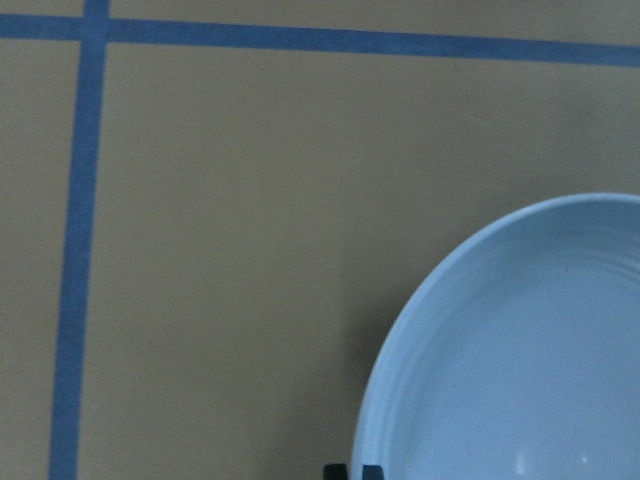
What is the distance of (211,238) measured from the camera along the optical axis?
0.18 m

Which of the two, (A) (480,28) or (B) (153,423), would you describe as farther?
(A) (480,28)

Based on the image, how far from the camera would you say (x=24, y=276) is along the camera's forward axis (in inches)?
6.86

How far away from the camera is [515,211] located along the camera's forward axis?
19.6 centimetres

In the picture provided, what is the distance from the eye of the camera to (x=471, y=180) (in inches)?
7.68

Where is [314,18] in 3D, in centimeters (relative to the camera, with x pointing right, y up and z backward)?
(-0.2, 9.3, -19.3)

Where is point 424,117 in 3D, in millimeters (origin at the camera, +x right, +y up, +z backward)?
(44, 52, -195)

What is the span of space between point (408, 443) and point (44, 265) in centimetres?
15.3

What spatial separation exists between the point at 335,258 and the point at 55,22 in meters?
0.14

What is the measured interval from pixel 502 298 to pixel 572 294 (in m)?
0.03

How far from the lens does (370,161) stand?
191 mm

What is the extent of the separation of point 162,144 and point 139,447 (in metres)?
0.12

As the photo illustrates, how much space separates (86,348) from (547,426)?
0.18 m

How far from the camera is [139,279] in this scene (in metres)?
0.18

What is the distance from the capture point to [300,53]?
0.19 meters

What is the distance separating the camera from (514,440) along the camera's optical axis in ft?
0.61

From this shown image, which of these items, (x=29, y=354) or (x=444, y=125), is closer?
(x=29, y=354)

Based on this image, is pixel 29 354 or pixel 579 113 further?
pixel 579 113

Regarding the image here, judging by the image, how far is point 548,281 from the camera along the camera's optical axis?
0.19 m

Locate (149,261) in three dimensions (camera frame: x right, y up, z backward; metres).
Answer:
(-0.066, -0.007, -0.179)

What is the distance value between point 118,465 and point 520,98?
21.9 centimetres
